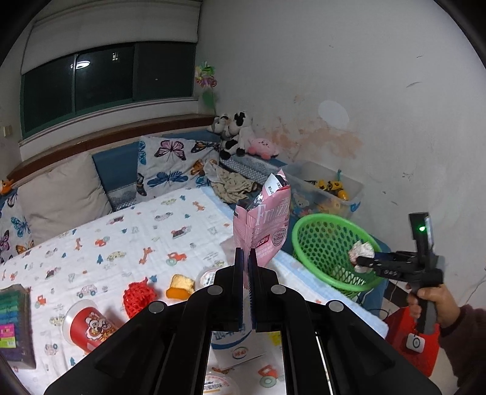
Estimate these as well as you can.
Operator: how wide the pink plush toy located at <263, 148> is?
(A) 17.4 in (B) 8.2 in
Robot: (B)
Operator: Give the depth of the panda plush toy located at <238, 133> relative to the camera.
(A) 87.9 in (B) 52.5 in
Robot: (B)
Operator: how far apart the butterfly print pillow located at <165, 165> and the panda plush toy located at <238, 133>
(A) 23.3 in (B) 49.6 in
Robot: (A)
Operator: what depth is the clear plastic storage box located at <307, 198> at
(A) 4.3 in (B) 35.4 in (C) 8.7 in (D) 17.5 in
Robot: (B)
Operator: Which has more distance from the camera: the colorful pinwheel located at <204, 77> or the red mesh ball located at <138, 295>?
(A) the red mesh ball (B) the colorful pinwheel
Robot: (B)
